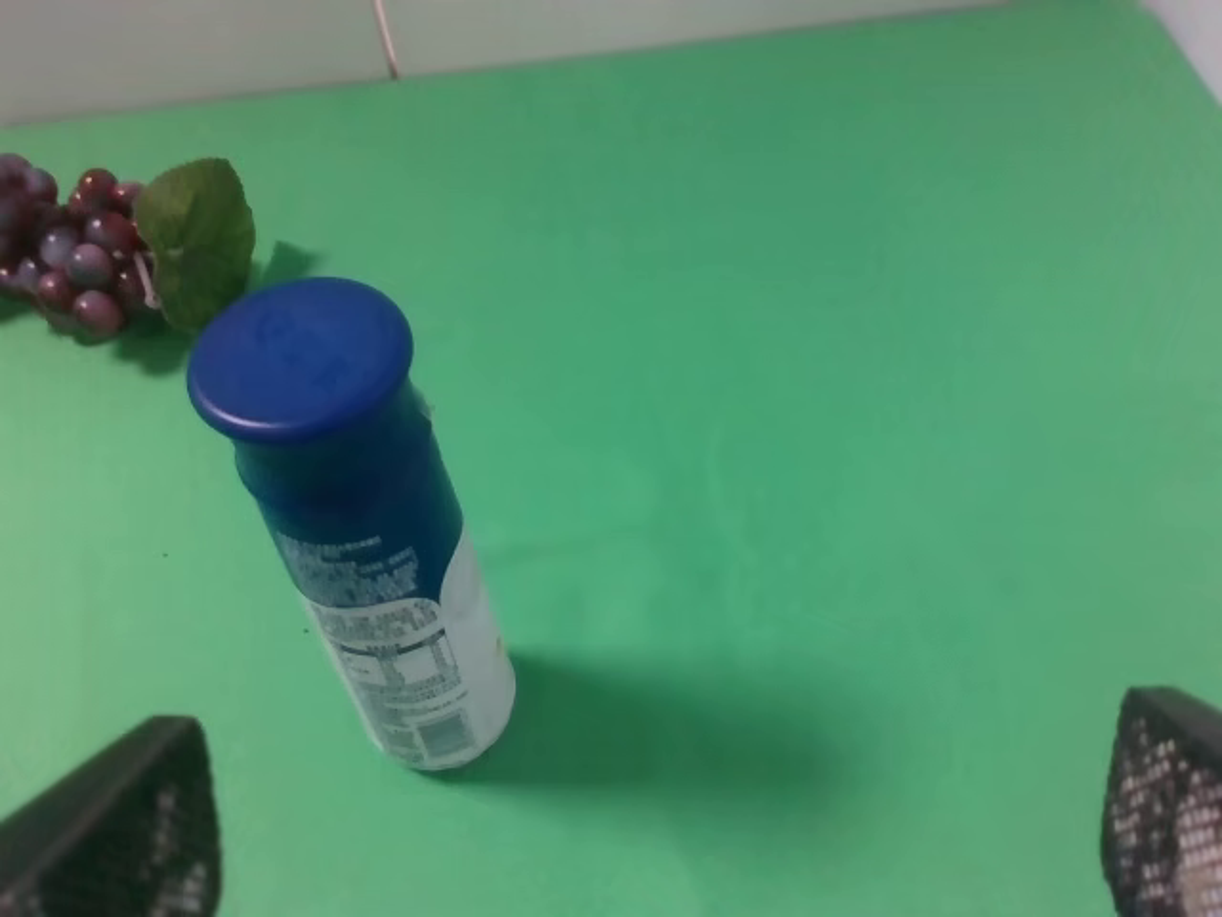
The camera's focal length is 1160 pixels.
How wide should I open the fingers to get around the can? 0.05 meters.
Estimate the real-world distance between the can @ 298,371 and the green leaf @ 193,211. 0.27 meters.
